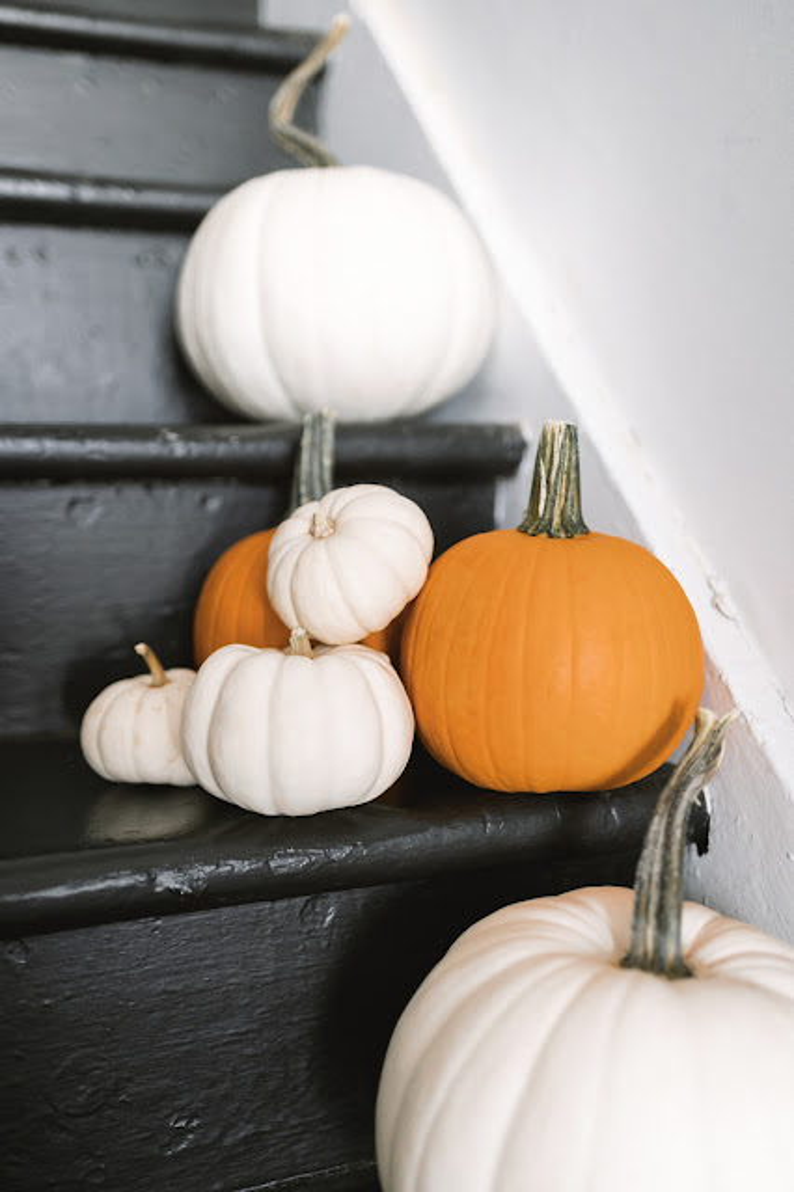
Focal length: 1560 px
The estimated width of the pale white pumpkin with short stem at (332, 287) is 199 millimetres.
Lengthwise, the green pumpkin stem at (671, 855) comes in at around 115 millimetres.
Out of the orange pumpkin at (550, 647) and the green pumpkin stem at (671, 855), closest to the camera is the green pumpkin stem.
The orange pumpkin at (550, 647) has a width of 152 millimetres.
